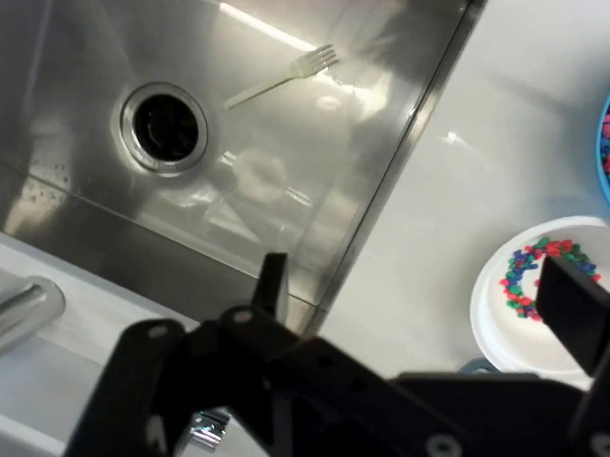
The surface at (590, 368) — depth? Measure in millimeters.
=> 126 millimeters.
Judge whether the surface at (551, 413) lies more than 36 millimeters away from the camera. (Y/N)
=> Y.
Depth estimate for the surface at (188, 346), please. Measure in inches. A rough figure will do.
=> 4 inches.
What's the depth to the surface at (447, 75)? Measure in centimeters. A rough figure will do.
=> 39 centimeters.
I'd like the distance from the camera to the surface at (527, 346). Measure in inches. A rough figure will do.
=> 17 inches.
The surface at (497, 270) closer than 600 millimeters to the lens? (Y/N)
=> Y.
